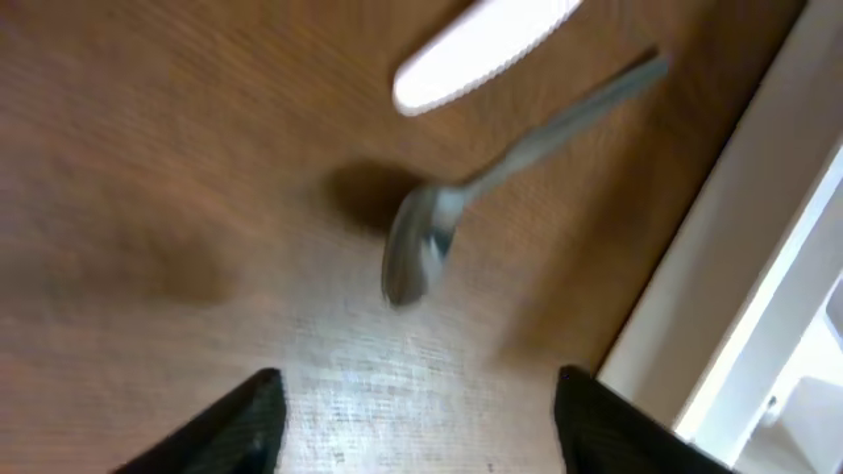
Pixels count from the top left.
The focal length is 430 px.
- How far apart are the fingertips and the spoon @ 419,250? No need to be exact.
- 3 cm
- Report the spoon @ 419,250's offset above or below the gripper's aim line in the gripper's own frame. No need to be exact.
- up: 2 cm
